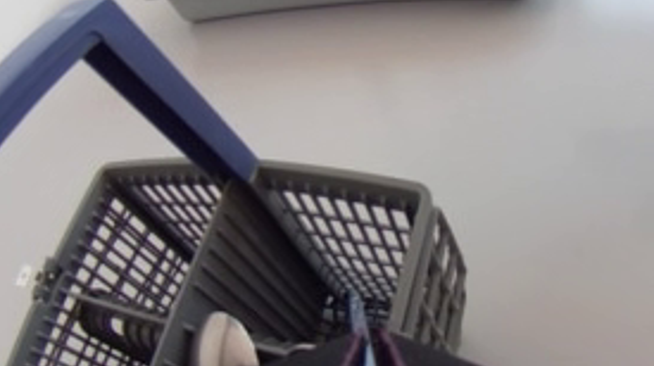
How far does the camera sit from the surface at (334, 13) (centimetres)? 43.4
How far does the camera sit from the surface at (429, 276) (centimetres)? 16.9
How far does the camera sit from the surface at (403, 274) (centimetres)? 14.9
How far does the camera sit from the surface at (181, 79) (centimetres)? 15.3
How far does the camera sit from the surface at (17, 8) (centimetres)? 63.0
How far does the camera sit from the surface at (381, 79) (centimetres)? 37.0
